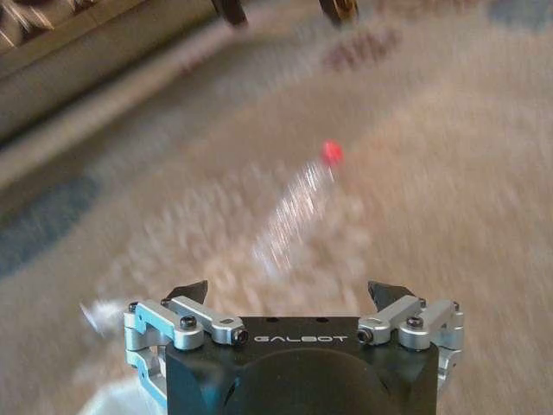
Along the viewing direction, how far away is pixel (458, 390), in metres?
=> 0.277
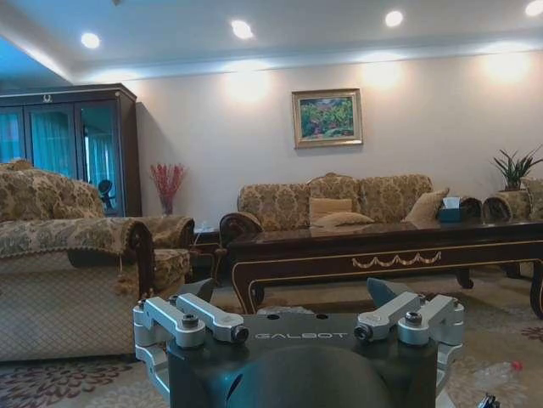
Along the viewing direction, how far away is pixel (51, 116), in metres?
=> 3.533
